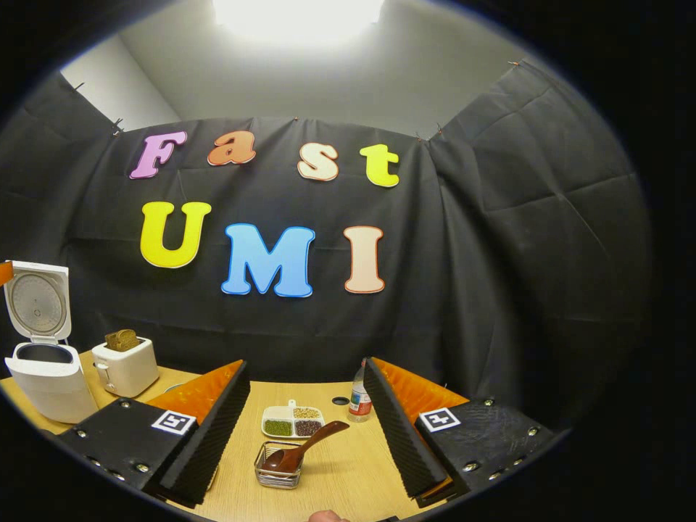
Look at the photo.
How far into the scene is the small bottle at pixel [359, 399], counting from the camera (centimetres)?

48 cm

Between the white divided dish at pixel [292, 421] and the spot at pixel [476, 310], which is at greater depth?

The spot at pixel [476, 310]

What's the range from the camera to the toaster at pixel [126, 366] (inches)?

13 in

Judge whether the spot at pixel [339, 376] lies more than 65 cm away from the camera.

Yes

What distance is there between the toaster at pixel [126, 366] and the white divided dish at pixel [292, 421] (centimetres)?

48 cm

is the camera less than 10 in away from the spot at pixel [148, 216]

No

